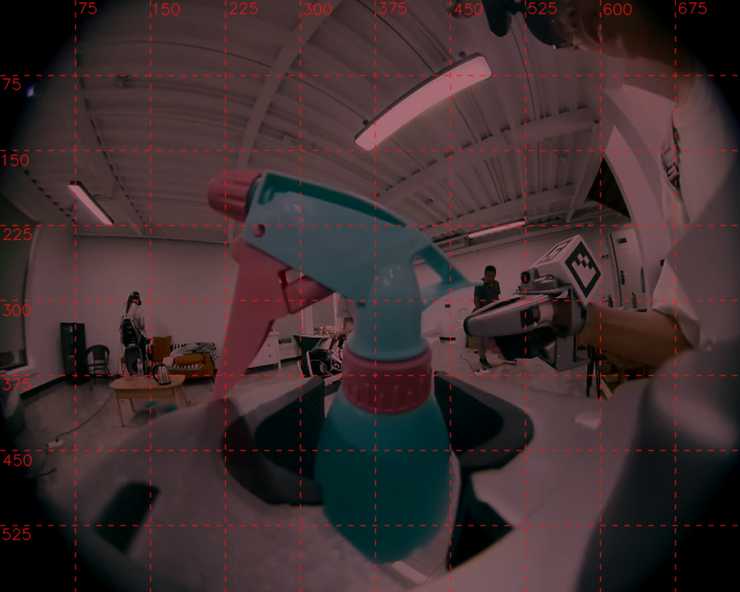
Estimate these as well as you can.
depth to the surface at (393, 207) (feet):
10
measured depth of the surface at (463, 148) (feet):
5
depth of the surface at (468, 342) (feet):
13
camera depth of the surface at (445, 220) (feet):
11
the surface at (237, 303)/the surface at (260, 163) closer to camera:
surface at (237, 303)
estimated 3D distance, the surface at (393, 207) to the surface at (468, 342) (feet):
12
